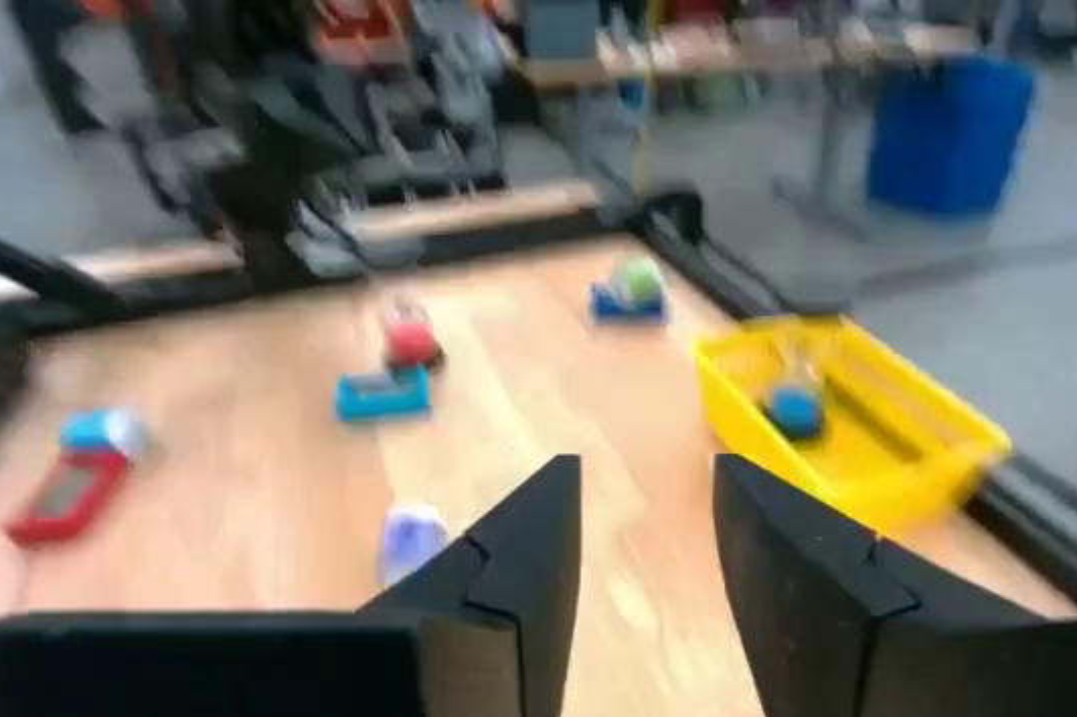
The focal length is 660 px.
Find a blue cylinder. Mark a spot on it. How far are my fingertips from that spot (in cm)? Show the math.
Where the fingertips would meet: at (646, 477), depth ~ 10.9 cm
Blue cylinder: at (954, 110), depth ~ 251.4 cm
Ahead = object depth - fingertip depth = 251.4 - 10.9 = 240.5 cm
Right of the fingertips ~ 142.6 cm
Down from the fingertips ~ -100.4 cm
Straight-line distance = sqrt(ahead**2 + right**2 + down**2) = sqrt(240.5**2 + 142.6**2 + (-100.4)**2) = 297.1 cm
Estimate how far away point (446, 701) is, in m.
0.039
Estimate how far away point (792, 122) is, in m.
3.903
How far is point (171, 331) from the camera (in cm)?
56.4
